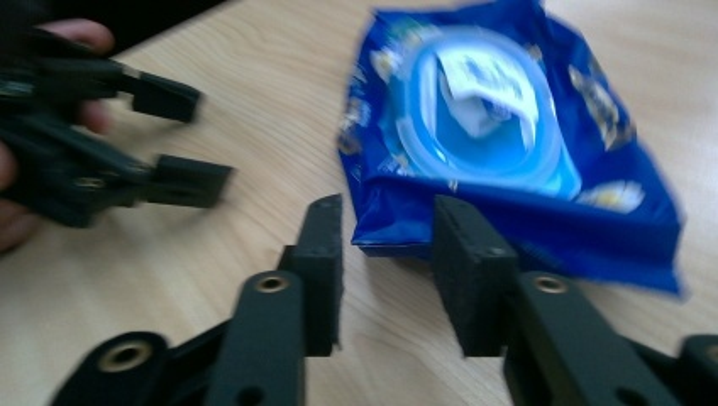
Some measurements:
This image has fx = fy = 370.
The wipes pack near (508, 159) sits 16.2 centimeters from the camera.
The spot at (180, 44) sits 32.5 centimeters from the camera.
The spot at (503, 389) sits 13.2 centimeters from the camera.
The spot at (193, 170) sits 17.5 centimeters from the camera.
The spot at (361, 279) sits 16.5 centimeters from the camera.
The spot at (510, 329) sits 7.1 centimeters from the camera.
